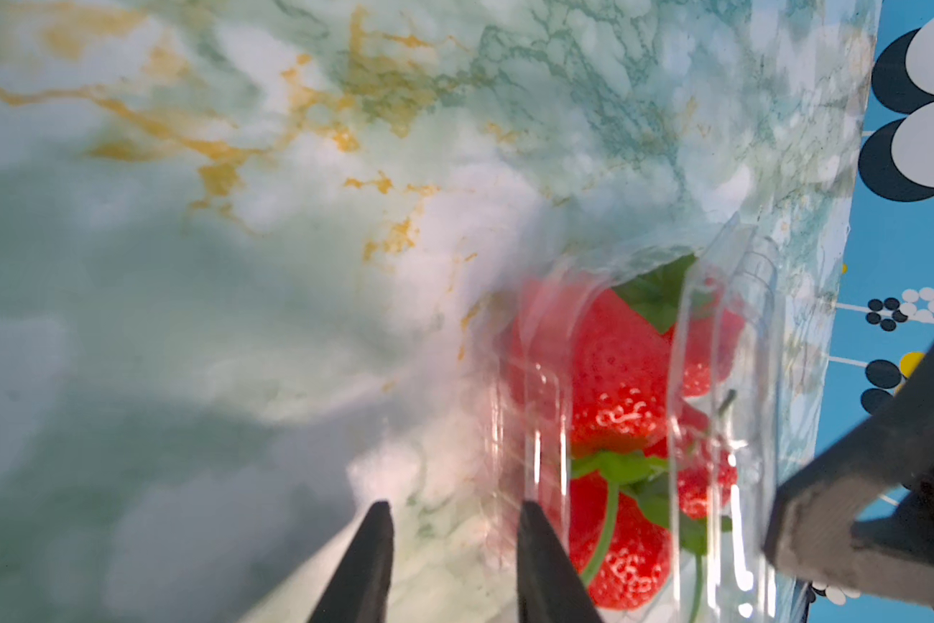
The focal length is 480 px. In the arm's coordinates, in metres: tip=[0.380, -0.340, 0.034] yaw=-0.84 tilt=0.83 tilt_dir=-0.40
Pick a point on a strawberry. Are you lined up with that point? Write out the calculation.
Strawberry: pixel (635, 566)
Going straight down, the gripper lands at: (389, 488)
Gap right in the image: about 0.043 m
Gap up in the image: about -0.021 m
Image right, in the arm's axes = (cos(yaw), sin(yaw)) = (cos(-0.84), sin(-0.84)) = (0.667, -0.745)
Image up, in the arm's axes = (-sin(yaw), cos(yaw)) = (0.745, 0.667)
Move = gap right * image right + gap up * image up = 0.043 * (0.667, -0.745) + (-0.021) * (0.745, 0.667) = (0.013, -0.046) m
Target = tip + move = (0.380, -0.340) + (0.013, -0.046) = (0.393, -0.386) m
Length of the move = sqrt(0.013^2 + (-0.046)^2) = 0.048 m
Lined up (within 0.02 m)? 0.048 >= 0.02, so no
